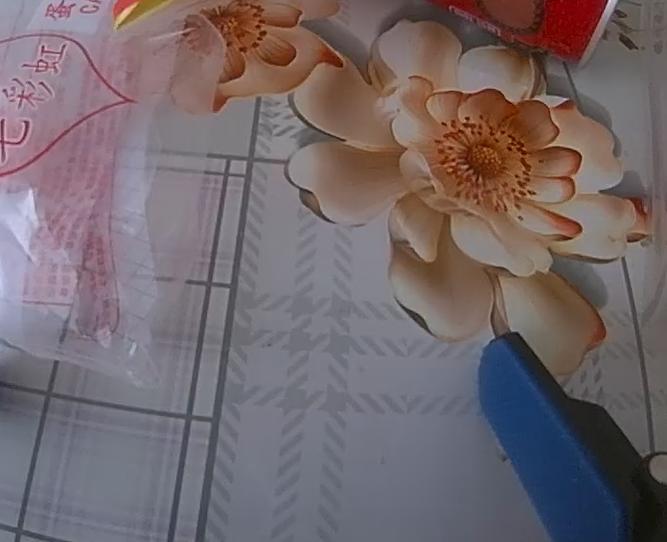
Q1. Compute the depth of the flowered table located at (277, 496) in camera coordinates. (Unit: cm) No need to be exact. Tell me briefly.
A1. Approximately 10 cm.

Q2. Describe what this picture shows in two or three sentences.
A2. A pale grey surface with a plaid pattern and large cream and orange printed flowers fills the view. A clear plastic wrapper with red Chinese writing lies on the left, and part of a red container shows at the top. A blue and black tool-like part reaches in from the lower right.

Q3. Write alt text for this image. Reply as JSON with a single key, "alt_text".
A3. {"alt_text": "Close view of a flower-patterned plaid tabletop with a clear plastic wrapper, part of a red container and a blue and black gripper part."}

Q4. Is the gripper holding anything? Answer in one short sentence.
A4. No object can be seen in the gripper's grasp.

